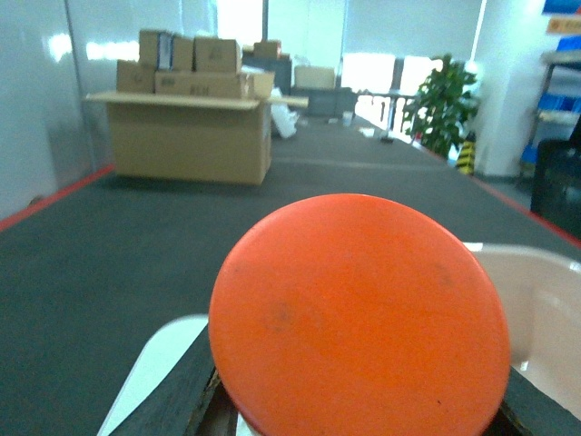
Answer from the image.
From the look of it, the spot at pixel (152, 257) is 69.1 cm from the camera.
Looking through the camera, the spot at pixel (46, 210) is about 87.0 cm away.
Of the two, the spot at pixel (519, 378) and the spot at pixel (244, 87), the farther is the spot at pixel (244, 87).
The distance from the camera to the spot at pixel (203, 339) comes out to 7.2 cm.
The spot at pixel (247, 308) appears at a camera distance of 6.1 cm.
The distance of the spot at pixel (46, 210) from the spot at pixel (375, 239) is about 101.2 cm.
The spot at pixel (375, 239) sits 6.4 cm from the camera.
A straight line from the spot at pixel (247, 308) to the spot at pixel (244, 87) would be 112.0 cm long.
